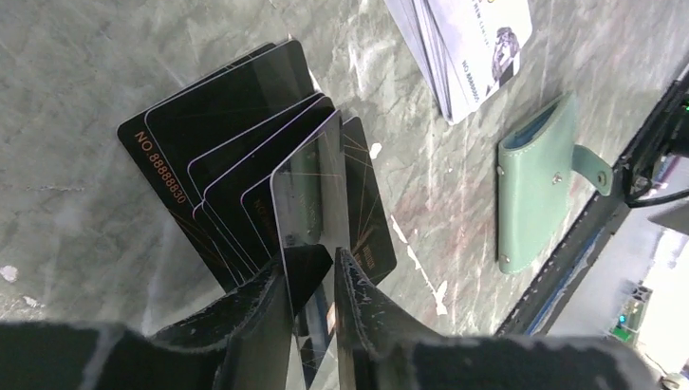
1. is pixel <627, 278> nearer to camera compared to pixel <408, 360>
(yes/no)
No.
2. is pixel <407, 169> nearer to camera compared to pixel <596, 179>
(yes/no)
Yes.
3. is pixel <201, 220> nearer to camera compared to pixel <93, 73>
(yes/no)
No.
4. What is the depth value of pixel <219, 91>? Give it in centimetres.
11.8 cm.
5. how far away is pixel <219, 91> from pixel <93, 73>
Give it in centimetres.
3.2 cm.
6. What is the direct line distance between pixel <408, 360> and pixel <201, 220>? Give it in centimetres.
10.7 cm.
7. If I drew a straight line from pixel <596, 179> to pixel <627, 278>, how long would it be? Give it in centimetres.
54.6 cm.
